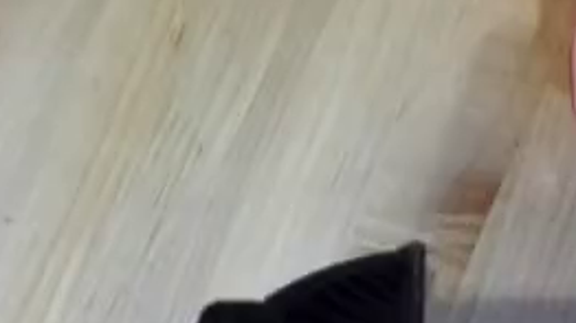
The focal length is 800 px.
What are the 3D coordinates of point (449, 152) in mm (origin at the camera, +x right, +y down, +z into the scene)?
(63, -4, 308)

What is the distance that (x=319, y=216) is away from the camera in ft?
1.030

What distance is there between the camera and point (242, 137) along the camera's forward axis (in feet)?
1.083

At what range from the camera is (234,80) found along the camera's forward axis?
1.107ft

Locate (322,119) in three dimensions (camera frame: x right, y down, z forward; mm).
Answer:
(14, -17, 324)

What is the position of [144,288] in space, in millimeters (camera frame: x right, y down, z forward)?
(-55, 50, 323)

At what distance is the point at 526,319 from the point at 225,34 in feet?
0.553

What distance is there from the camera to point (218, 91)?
1.108ft

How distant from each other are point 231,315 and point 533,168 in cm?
18.0

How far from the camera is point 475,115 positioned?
0.309m

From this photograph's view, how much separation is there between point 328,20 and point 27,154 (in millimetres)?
134

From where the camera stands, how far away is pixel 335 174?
12.47 inches

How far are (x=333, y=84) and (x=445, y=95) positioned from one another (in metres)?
0.046

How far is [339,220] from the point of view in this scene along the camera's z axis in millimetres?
311

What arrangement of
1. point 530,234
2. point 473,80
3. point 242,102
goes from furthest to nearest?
1. point 242,102
2. point 473,80
3. point 530,234

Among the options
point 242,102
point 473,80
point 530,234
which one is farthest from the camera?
point 242,102

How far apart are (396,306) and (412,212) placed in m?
0.145

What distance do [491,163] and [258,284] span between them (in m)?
0.102

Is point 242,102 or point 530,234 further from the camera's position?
point 242,102

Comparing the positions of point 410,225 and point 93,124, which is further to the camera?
point 93,124

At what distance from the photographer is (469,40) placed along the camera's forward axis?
318 mm

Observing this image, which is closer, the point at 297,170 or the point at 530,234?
the point at 530,234

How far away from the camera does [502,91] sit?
0.309 meters
